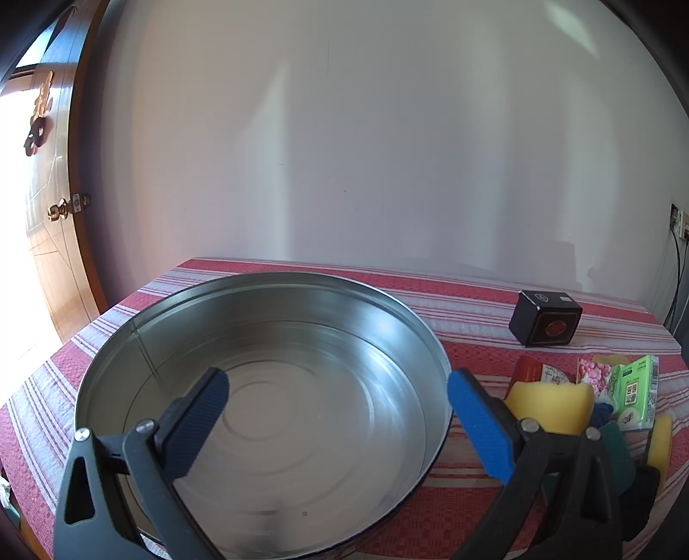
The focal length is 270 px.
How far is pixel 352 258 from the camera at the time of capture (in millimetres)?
500

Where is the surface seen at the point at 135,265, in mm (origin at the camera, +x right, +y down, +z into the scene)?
(-639, -90, 660)

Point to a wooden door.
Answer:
[48,194]

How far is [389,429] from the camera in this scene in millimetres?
178

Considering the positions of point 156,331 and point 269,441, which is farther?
point 156,331

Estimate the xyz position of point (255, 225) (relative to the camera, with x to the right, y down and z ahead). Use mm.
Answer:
(-167, -140, 514)

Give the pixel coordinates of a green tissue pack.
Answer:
(635, 394)

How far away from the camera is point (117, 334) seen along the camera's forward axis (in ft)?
0.589

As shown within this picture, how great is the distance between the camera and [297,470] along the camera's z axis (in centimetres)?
15.4

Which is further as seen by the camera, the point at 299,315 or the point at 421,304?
the point at 421,304

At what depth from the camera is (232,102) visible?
1.303ft

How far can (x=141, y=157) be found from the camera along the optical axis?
0.488 metres

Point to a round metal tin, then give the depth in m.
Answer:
(129, 345), 0.195 m

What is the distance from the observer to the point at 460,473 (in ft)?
0.469

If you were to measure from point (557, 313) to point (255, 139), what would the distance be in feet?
1.855

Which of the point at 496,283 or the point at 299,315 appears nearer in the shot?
the point at 299,315

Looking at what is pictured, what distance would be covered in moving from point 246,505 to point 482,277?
0.502m

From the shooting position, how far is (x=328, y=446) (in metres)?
0.173

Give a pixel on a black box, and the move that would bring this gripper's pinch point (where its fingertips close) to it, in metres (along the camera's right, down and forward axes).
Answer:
[545, 319], offset (0.250, -0.004, 0.111)

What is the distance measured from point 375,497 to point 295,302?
8.24 inches

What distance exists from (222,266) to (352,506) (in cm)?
49.6
